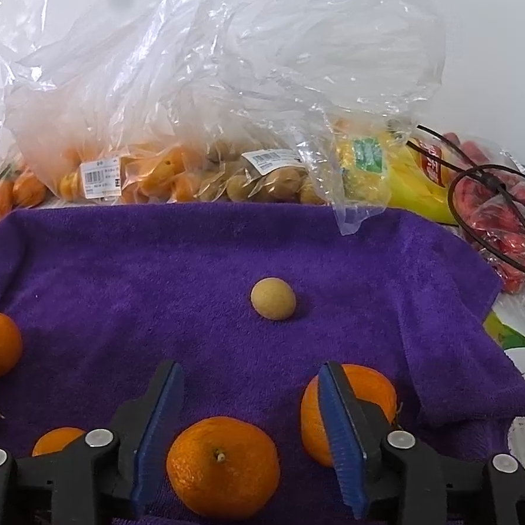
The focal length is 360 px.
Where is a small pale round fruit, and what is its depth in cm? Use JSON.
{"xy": [273, 296], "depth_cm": 19.7}
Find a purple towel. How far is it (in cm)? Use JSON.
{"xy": [183, 265], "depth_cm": 24.7}
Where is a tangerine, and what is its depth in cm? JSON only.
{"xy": [223, 467], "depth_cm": 10.9}
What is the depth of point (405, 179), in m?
0.26
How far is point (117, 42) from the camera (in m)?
0.19
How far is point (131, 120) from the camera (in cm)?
25.9
